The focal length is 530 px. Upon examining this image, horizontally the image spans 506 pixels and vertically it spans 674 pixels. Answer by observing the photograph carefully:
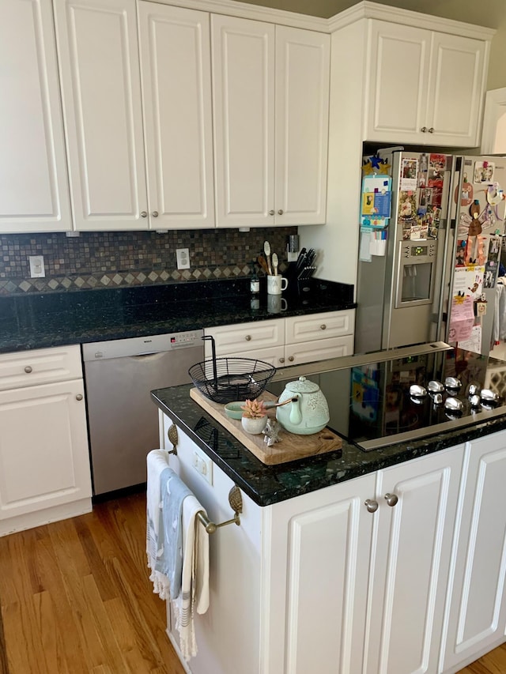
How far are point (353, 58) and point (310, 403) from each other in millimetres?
2372

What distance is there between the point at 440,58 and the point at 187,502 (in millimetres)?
2942

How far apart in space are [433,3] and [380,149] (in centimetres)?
142

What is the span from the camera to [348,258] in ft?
10.4

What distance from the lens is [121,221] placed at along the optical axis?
2.69 metres

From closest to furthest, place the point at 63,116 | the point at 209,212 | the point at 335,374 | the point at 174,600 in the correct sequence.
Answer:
the point at 174,600, the point at 335,374, the point at 63,116, the point at 209,212

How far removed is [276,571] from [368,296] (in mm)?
2186

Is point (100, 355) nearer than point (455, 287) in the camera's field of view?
Yes

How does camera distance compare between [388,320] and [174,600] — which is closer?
[174,600]

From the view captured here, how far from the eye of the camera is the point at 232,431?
1381mm

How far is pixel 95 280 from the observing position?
2.97m

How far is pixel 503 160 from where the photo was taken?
10.3 ft

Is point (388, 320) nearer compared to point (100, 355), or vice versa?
point (100, 355)

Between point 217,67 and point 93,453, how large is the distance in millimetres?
2074

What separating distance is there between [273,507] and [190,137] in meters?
2.18

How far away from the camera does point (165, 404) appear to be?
1.62 meters

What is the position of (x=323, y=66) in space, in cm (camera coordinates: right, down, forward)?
(41, -157, 305)

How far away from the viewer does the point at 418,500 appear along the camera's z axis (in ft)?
4.67

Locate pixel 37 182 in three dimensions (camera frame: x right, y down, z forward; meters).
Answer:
(-1.01, -0.73, 2.46)

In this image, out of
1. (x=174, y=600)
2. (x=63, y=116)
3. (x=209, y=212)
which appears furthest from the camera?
(x=209, y=212)

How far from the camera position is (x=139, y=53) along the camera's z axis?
2553 mm

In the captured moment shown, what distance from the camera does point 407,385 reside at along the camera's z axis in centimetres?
177

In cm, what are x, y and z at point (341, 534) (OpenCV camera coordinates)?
(22, 49, 129)
